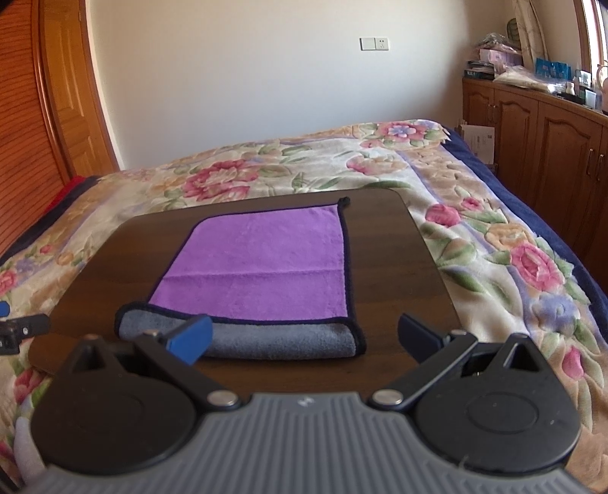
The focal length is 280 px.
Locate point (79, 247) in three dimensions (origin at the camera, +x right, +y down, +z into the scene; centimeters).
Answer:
(-61.2, -0.7, 57.7)

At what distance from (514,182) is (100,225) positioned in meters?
1.762

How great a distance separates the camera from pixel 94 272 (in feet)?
1.492

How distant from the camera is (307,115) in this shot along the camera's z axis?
63.60 inches

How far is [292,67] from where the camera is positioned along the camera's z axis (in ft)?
4.730

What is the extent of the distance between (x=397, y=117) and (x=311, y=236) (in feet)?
4.979

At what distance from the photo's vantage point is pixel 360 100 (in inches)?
60.87

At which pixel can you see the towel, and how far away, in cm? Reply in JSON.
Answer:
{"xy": [266, 266], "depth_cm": 40.1}

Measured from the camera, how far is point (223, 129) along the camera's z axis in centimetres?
167.6

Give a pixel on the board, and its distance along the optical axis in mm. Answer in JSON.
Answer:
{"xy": [391, 273], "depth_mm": 363}

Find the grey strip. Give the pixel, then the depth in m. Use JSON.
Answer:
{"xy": [274, 340], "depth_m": 0.276}

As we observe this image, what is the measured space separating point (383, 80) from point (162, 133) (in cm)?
152.1

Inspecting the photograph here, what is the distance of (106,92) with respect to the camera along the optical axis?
144.5 centimetres

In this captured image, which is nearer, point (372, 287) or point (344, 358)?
point (344, 358)

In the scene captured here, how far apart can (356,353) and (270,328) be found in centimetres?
9.6

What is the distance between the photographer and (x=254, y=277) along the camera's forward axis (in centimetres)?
38.3

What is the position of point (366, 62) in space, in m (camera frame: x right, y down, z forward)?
(0.359, -1.135, 1.401)

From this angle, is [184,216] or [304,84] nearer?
[184,216]

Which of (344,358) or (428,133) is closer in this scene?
(344,358)

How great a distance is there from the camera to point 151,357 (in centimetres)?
7.0
